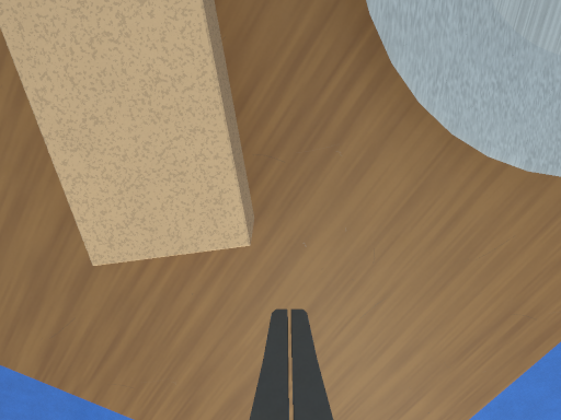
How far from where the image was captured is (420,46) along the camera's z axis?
15.3 cm

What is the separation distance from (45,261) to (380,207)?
19.0 centimetres

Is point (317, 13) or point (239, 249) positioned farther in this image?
point (239, 249)

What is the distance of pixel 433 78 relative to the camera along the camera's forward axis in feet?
0.516

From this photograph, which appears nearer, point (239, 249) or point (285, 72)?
point (285, 72)

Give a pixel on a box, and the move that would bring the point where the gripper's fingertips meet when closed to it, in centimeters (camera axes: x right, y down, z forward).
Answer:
(136, 121), offset (-6.0, -6.5, 4.0)

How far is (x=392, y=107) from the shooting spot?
0.592ft

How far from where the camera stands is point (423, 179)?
19.5 centimetres

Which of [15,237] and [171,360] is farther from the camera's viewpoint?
[171,360]

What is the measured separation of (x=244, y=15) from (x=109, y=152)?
0.084 metres

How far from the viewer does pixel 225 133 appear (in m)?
0.151

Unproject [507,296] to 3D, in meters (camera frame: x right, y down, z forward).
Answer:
(0.136, 0.052, 0.223)

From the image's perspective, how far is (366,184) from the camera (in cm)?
19.5

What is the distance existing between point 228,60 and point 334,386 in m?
0.212

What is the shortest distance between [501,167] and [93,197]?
197mm

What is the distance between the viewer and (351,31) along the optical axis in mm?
167

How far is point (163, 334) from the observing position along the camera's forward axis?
0.762 feet

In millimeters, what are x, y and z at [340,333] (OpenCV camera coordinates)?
(37, 77, 233)
